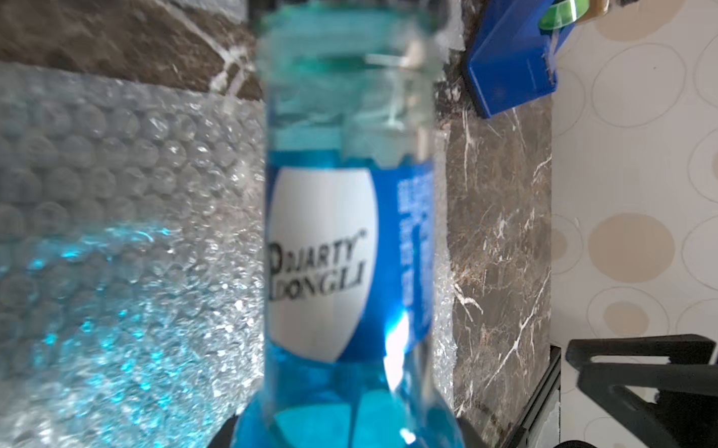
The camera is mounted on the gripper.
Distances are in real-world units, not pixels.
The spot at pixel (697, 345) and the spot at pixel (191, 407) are 0.29 meters apart.
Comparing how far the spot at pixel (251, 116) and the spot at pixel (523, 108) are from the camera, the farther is the spot at pixel (523, 108).
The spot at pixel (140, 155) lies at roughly 0.13 meters from the camera.
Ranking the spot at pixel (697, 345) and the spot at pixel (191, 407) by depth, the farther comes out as the spot at pixel (697, 345).
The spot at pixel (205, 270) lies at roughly 0.14 meters from the camera.
